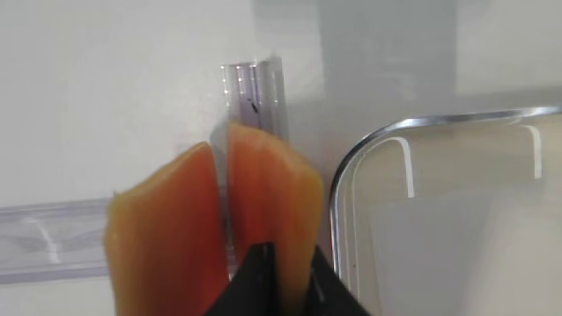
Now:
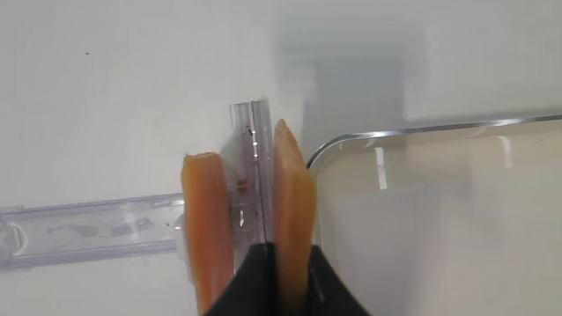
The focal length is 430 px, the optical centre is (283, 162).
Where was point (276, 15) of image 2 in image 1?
out of view
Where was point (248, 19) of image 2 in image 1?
out of view
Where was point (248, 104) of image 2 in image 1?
[251, 66]
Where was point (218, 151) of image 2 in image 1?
[208, 137]
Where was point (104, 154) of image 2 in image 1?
[46, 136]
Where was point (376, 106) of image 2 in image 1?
[444, 70]
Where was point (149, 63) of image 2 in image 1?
[100, 1]
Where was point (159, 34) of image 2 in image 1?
out of view
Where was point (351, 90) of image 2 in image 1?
[408, 44]
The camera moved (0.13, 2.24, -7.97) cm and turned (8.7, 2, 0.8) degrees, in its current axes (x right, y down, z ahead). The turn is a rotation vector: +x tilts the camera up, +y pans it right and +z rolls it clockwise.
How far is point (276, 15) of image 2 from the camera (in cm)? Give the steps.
Same point in image 1: out of view, so can't triangulate
Estimated depth ≈ 24.7 cm
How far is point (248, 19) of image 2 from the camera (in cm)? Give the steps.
Same point in image 1: out of view, so can't triangulate
Estimated depth ≈ 24.7 cm
